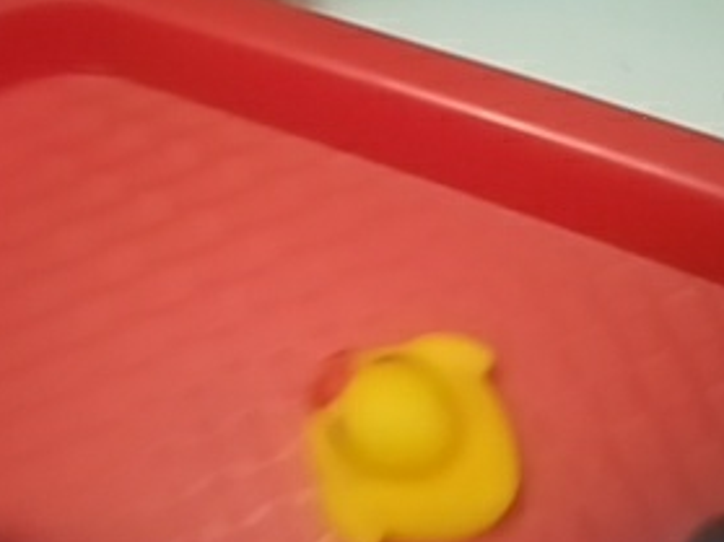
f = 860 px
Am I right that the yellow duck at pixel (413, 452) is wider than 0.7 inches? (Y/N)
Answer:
Y
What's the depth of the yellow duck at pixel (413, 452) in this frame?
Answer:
5.0 inches
